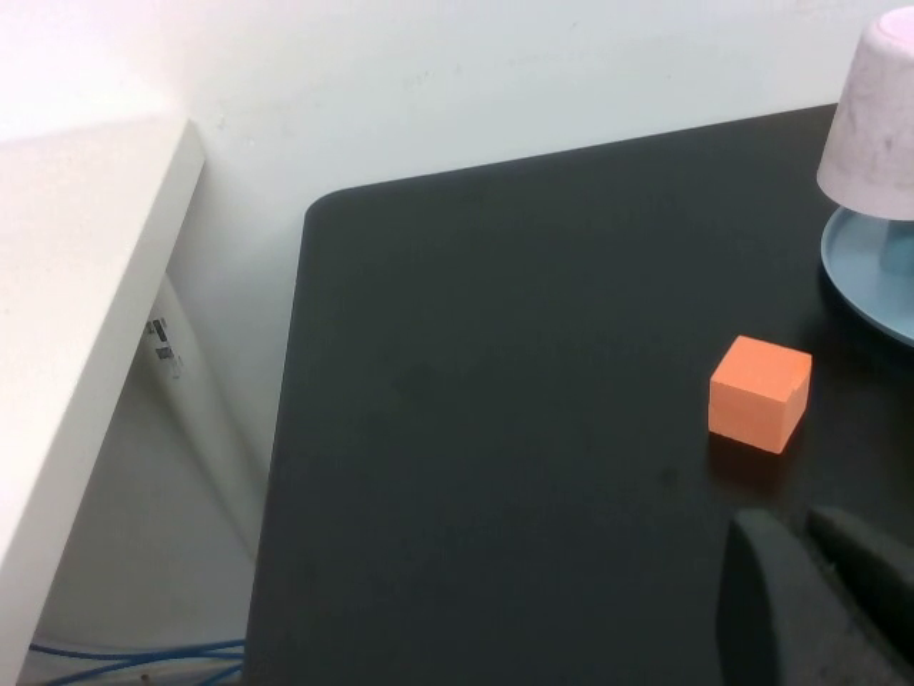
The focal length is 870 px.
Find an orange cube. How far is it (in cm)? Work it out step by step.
Pixel: (759, 392)
Opposite edges: (743, 444), (772, 344)
Size in the image = √((772 - 743)² + (444 - 344)²) = 104 px
True size ≈ 5.5 cm
Depth = focal length · true size / size in the image = 870 · 5.5 / 104 = 46.0 cm
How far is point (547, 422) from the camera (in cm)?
49.4
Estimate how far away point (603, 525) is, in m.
0.43
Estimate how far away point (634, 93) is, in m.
0.72
